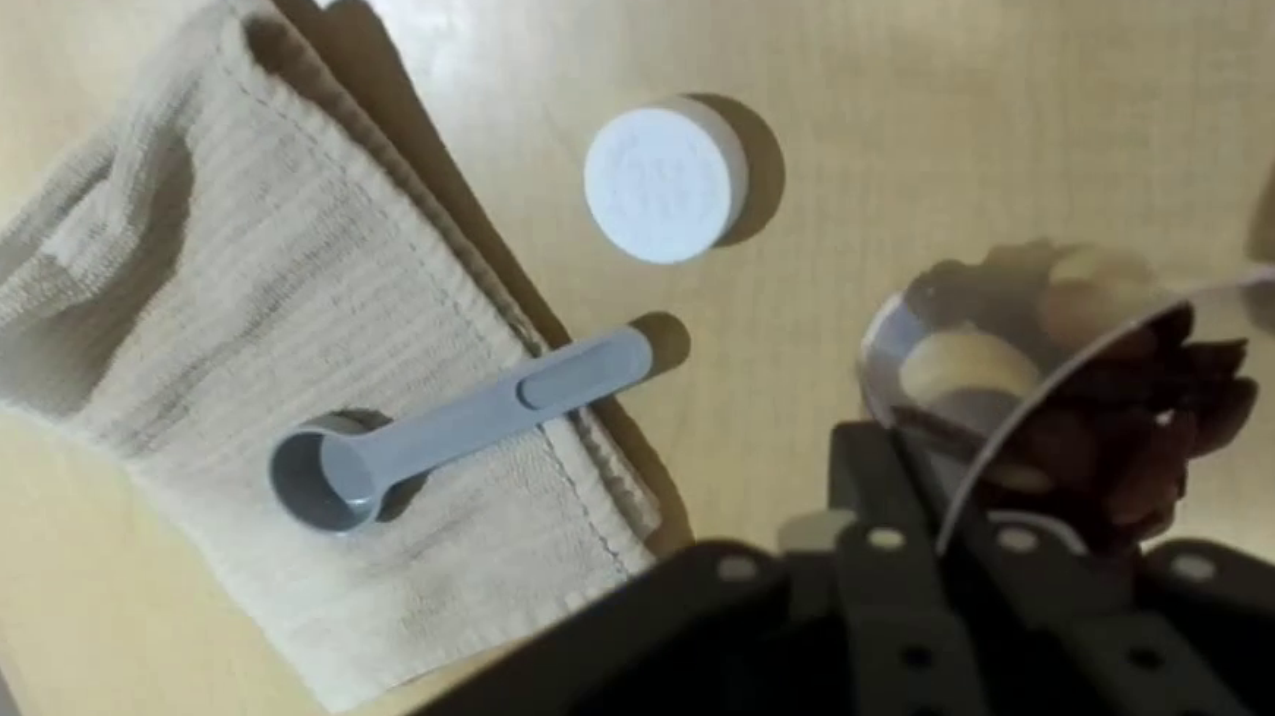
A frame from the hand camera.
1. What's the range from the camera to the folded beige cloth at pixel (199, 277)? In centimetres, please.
35.9 cm
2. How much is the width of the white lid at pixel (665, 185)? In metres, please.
0.047 m
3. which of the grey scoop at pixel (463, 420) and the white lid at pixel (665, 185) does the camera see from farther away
the grey scoop
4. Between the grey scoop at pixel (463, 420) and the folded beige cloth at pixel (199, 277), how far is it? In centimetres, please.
10.4 cm
